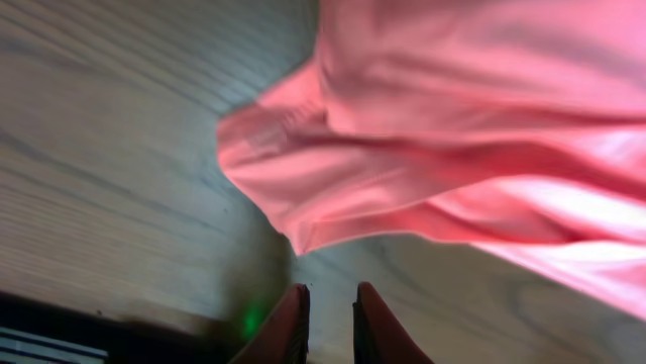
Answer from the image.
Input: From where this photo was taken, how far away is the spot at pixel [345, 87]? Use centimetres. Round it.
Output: 16 centimetres
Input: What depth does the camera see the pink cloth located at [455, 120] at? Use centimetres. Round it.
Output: 17 centimetres
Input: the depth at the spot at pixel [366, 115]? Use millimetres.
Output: 164 millimetres
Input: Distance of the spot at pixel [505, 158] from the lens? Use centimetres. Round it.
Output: 17 centimetres
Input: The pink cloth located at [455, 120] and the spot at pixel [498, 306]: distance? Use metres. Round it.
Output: 0.16 metres
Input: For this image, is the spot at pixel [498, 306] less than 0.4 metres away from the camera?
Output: yes
